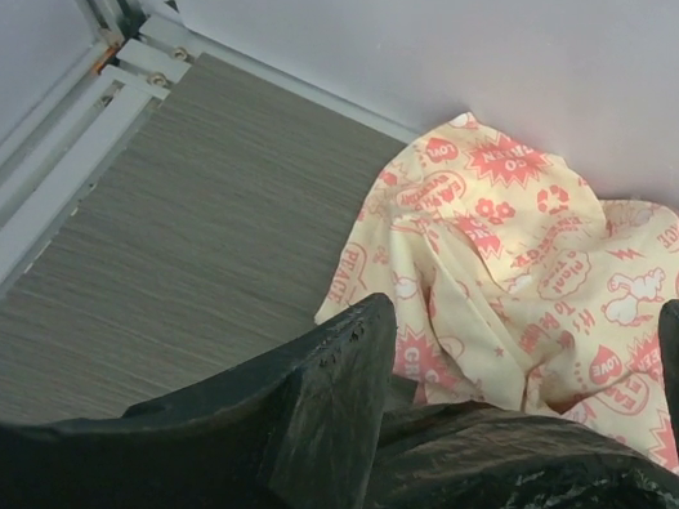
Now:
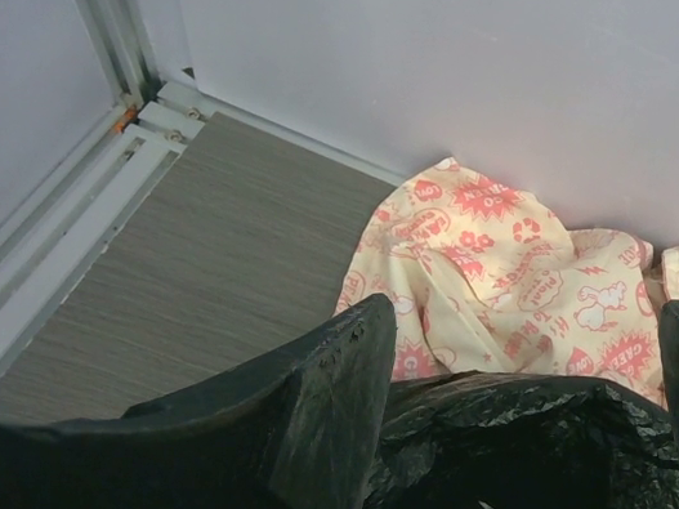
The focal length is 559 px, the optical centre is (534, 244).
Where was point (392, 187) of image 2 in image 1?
[401, 145]
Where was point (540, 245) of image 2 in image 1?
[567, 218]
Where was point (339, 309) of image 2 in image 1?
[335, 292]
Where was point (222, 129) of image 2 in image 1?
[209, 73]
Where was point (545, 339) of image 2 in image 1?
[567, 335]
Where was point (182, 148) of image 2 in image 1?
[165, 94]
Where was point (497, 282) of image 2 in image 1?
[516, 261]
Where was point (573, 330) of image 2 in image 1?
[600, 326]
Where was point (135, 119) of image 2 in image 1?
[114, 59]
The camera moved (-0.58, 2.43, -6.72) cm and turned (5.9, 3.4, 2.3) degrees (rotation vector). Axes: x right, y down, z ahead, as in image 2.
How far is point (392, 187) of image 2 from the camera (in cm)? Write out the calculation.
In image 1: (401, 145)
Lens distortion: small
Corrected for the turn = (401, 145) rotated by (-5.9, -3.4, -2.3) degrees = (365, 208)
Parallax in x = 365 − 392 = -27 px
Pixels from centre = 365 − 534 = -169 px
Depth = (focal length × move right − pixels from centre × move ahead) / parallax = (559 × (-0.58) − (-169) × (-6.72)) / (-27) = (-324.22 − 1135.68) / (-27) = -1459.9 / (-27) = 54.1 cm
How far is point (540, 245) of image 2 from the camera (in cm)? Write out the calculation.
In image 1: (567, 218)
Lens distortion: small
Corrected for the turn = (567, 218) rotated by (-5.9, -3.4, -2.3) degrees = (534, 275)
Parallax in y = 275 − 245 = 30 px
Pixels from centre = 275 − 244 = 31 px
Depth = (focal length × move down − pixels from centre × move ahead) / parallax = (559 × 2.43 − 31 × (-6.72)) / 30 = (1358.37 − (-208.32)) / 30 = 1566.69 / 30 = 52.2 cm
